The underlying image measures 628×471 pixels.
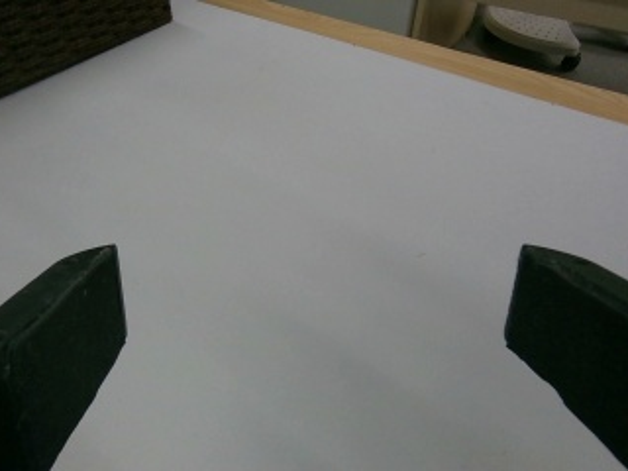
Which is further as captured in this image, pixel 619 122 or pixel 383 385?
pixel 619 122

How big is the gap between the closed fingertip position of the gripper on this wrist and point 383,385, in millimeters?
120

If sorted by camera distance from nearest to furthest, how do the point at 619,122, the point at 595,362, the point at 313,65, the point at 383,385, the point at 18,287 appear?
1. the point at 595,362
2. the point at 383,385
3. the point at 18,287
4. the point at 619,122
5. the point at 313,65

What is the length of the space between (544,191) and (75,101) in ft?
1.307

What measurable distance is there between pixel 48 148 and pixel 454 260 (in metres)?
0.319

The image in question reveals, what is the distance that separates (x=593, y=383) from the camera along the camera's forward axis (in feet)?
0.261

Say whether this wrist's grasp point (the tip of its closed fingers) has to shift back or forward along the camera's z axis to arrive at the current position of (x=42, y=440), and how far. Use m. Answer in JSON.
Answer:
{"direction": "back", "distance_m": 0.050}

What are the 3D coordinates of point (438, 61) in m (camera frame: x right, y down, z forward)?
(0.132, -0.186, 0.469)

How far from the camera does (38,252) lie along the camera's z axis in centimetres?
25.6

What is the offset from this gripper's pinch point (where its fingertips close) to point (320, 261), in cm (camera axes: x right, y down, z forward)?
(0.5, 0.9, 14.5)

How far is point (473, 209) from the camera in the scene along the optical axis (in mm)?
292

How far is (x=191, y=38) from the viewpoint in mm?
472

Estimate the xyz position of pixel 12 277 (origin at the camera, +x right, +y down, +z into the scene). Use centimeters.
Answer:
(-18.3, 2.6, 24.2)

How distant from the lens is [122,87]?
1.300ft

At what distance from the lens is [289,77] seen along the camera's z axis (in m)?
0.410

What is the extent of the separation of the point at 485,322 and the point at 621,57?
1953 mm

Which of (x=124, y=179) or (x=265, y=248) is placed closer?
(x=265, y=248)

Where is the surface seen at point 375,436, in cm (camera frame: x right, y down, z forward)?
(2.7, 8.9, 19.1)

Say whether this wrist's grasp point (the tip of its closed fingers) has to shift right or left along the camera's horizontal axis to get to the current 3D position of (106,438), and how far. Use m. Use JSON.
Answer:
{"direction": "left", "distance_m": 0.092}

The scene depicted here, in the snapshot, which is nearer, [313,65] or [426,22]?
[313,65]

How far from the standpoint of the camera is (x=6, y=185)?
29.8 cm

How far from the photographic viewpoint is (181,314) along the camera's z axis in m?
0.229

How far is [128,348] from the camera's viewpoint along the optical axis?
214mm

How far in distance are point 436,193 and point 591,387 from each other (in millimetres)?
231

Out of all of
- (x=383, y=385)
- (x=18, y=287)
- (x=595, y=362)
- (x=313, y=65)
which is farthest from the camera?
(x=313, y=65)

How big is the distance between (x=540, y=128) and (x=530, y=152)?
0.119 feet

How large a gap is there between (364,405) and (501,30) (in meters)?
1.810
